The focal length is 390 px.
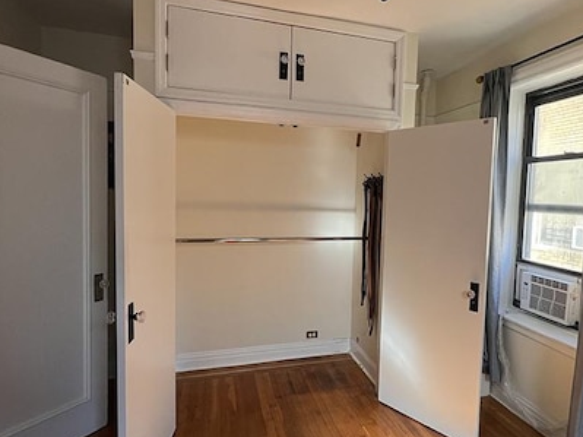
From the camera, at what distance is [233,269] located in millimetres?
3327

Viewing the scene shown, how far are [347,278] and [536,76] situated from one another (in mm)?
2145

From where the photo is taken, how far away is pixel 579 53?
200cm

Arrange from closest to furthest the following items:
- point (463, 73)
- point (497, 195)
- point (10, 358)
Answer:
point (10, 358) → point (497, 195) → point (463, 73)

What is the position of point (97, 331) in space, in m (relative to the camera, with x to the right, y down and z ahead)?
(-1.10, 0.65, 2.40)

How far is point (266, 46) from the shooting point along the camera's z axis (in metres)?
2.32

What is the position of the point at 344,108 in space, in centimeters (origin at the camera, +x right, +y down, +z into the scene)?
(35, -69, 244)

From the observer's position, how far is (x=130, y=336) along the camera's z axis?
5.53 feet

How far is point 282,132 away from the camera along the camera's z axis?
3318 millimetres

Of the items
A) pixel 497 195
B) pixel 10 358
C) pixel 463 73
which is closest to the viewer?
pixel 10 358

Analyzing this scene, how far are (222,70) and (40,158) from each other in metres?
1.03

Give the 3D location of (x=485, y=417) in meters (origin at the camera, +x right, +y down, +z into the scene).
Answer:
(1.30, 1.32, 2.46)

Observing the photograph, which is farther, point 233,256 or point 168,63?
point 233,256

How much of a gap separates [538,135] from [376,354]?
201 cm

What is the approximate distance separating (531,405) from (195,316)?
252 centimetres

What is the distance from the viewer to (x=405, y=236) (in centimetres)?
252

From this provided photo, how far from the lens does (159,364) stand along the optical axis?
2090mm

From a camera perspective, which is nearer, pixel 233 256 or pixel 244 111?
pixel 244 111

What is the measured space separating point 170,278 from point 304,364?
164 cm

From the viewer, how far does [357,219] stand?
344 cm

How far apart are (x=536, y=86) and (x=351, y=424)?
8.25 feet

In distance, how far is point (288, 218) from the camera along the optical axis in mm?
3379

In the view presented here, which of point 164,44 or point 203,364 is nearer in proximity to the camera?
point 164,44
